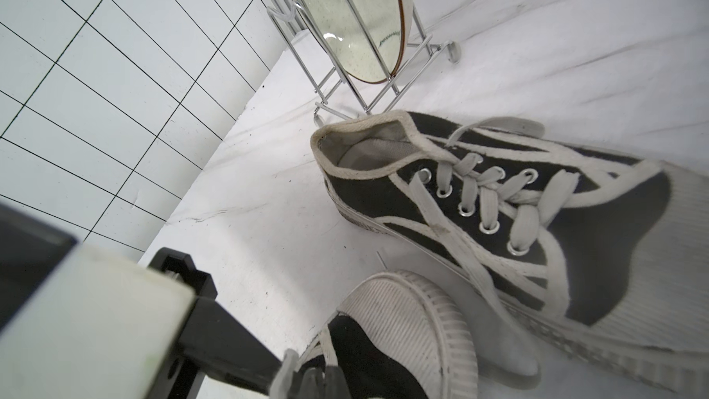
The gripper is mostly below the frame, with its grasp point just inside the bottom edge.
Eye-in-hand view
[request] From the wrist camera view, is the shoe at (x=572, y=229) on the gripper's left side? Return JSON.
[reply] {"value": false}
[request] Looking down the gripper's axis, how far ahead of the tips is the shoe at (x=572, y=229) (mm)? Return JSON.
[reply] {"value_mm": 47}
